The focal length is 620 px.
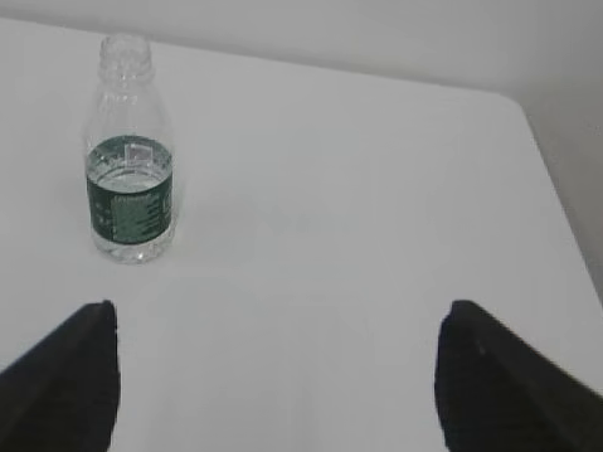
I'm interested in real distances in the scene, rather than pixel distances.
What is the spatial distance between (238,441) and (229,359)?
56 millimetres

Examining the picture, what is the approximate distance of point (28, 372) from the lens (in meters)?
0.09

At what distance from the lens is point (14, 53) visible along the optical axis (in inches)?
24.22

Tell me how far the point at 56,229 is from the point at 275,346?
19.2 cm

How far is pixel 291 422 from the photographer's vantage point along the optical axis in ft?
1.30

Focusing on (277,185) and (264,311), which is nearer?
(264,311)

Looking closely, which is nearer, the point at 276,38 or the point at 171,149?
the point at 171,149

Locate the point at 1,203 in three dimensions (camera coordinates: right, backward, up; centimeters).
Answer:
(-23.5, -47.9, 1.8)

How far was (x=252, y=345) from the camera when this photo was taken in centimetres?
43.2

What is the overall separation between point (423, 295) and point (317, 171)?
156 mm

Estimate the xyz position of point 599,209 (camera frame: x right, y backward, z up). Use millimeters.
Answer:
(417, -885, 24)

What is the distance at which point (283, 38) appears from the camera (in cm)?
69.4

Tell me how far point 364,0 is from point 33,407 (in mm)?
641

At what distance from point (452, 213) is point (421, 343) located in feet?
0.50

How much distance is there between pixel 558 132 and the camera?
30.87 inches

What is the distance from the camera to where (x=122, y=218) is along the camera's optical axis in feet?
1.35

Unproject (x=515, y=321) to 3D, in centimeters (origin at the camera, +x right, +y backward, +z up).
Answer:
(16.5, -49.0, -7.3)

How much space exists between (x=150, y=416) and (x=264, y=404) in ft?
0.23

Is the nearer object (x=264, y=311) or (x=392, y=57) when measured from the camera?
(x=264, y=311)

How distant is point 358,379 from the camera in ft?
1.40

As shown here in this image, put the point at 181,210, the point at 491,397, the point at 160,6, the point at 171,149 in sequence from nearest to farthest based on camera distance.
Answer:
the point at 491,397
the point at 171,149
the point at 181,210
the point at 160,6

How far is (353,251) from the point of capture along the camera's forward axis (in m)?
0.51

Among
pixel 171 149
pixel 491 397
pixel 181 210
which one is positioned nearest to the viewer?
pixel 491 397
